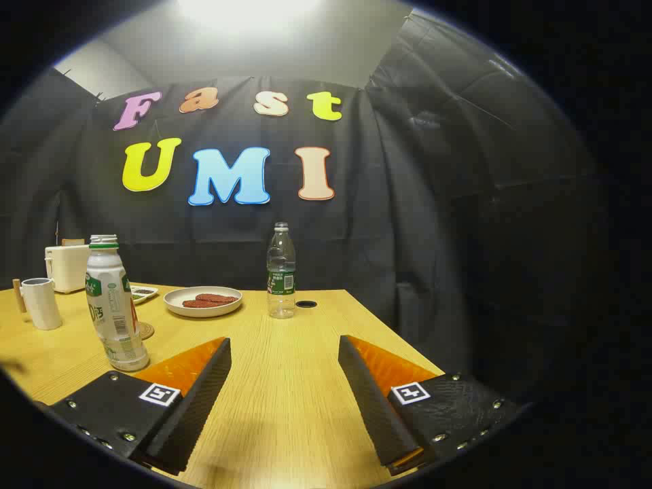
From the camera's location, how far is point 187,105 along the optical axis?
0.805 meters

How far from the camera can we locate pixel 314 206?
937mm

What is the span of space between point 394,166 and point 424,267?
0.523 m

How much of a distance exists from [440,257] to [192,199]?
102.2 centimetres

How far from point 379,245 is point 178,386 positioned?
3.037 ft

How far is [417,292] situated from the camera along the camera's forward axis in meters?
0.812

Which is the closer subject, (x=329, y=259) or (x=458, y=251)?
(x=458, y=251)

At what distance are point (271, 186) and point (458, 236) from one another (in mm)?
771

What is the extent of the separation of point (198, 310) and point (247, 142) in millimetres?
858

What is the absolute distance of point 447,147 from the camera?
0.697m

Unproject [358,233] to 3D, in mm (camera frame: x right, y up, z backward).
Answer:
(141, 53, -962)

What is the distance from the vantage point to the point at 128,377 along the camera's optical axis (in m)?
0.049

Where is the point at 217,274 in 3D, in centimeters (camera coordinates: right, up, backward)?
(-43.6, -14.0, -81.9)

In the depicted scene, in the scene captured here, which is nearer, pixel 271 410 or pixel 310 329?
pixel 271 410

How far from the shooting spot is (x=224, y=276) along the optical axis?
2.712ft

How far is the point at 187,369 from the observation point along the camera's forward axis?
0.258ft

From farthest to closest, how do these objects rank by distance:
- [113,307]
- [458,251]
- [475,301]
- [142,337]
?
[458,251], [475,301], [142,337], [113,307]

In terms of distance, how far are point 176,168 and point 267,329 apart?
90.8cm

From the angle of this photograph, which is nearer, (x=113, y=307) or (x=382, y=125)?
(x=113, y=307)

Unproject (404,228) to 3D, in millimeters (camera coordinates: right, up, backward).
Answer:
(329, 77, -888)

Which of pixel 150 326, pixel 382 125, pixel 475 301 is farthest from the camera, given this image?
pixel 382 125

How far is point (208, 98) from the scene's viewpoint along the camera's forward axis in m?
0.834

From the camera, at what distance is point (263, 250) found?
34.38 inches
